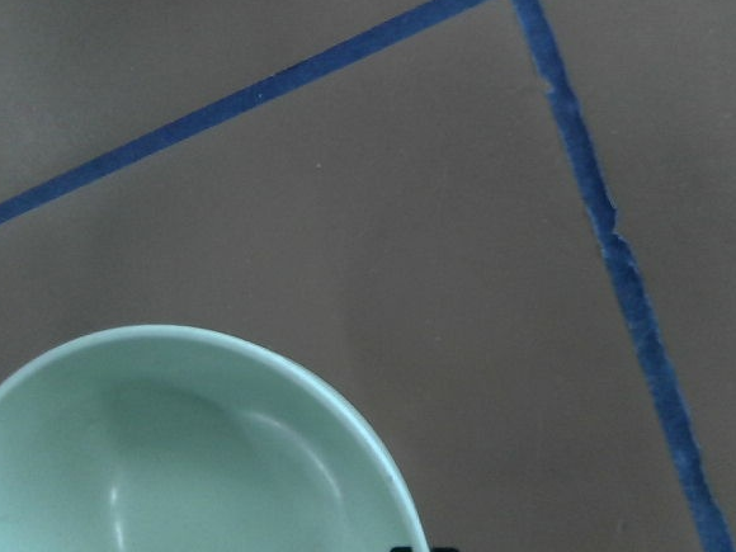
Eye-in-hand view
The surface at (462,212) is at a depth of 23 centimetres.
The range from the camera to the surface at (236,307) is 26 centimetres.
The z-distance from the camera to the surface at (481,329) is 23 centimetres.
